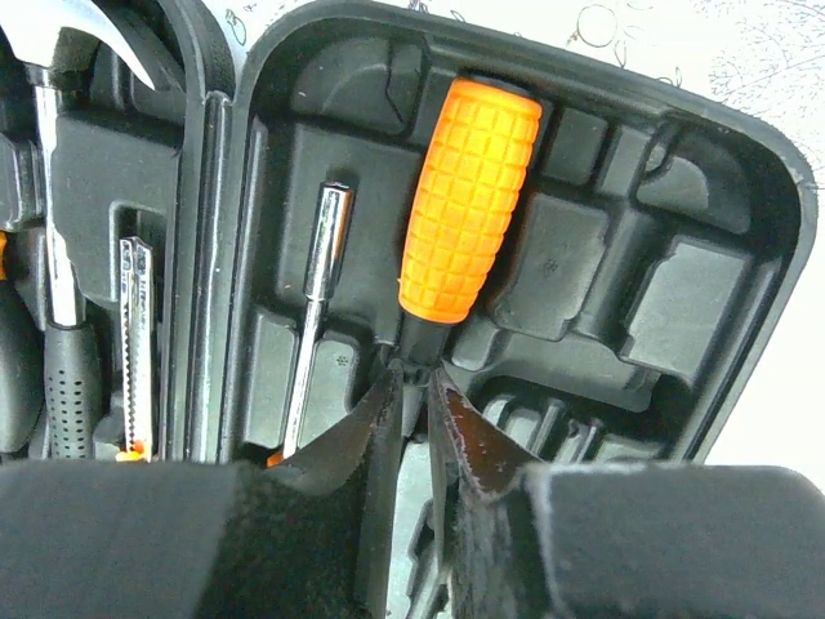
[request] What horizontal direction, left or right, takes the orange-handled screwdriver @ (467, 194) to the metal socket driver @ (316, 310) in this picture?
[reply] left
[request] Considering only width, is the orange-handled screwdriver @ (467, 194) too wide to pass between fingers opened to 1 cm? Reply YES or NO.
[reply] YES.
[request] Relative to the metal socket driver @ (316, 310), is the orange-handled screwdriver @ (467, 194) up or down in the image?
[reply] up
